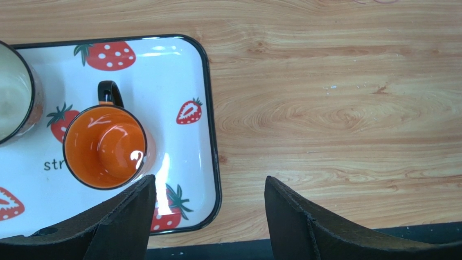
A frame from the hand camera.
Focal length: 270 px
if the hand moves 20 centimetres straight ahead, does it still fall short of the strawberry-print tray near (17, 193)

No

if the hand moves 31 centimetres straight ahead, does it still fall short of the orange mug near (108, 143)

No

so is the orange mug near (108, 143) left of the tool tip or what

Yes

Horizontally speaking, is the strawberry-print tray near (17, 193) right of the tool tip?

No

